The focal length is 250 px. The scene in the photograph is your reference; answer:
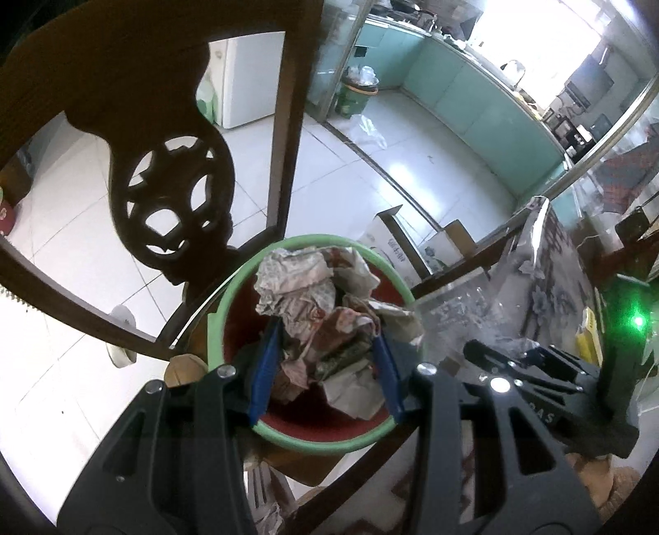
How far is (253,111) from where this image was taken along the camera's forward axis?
1.26 meters

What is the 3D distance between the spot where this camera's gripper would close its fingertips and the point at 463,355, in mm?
127

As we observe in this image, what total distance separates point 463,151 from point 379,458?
97.19 inches

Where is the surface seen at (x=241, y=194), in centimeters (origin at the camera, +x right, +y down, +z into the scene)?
(-40.1, -29.5, 110.0)

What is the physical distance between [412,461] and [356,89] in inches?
70.24

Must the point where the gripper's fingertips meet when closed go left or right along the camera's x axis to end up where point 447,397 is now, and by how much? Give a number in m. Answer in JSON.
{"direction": "right", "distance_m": 0.035}

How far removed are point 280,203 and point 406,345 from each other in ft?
1.22

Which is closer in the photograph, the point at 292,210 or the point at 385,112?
the point at 292,210

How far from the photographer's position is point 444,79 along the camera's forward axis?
1.82 m

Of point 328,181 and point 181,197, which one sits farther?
point 328,181

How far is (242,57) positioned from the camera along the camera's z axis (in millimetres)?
873

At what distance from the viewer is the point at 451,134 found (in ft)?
6.79

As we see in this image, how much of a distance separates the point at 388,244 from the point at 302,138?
0.85 metres

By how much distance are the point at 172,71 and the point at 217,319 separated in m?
0.24

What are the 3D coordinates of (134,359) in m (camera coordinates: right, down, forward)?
(-0.310, 0.161, 0.292)

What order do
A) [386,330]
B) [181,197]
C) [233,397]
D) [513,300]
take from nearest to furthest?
[233,397]
[386,330]
[181,197]
[513,300]

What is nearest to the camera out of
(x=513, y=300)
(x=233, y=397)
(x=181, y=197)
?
(x=233, y=397)

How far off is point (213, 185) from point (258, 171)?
0.99 m

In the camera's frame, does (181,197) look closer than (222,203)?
Yes

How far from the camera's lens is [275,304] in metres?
0.11

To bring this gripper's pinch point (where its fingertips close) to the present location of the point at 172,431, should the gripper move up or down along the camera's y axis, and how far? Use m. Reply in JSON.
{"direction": "down", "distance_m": 0.019}

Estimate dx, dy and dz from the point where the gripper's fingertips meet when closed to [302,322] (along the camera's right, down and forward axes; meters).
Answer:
(-0.011, -0.008, -0.029)

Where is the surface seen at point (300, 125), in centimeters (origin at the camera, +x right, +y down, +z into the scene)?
(-3.8, -18.2, 31.3)

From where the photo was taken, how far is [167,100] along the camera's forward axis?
15.5 cm

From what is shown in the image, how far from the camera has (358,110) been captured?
1559 mm

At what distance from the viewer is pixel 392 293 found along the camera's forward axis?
31.5 cm

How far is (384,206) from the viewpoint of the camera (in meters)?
1.31
